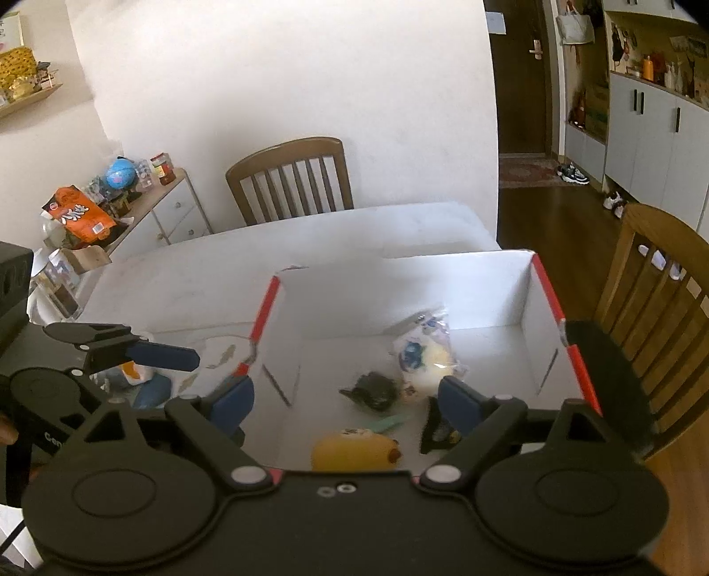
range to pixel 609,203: 170.1 cm
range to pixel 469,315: 36.5 cm
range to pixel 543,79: 197.3 cm
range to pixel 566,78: 179.7 cm
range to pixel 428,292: 35.0 cm
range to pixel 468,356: 35.1 cm
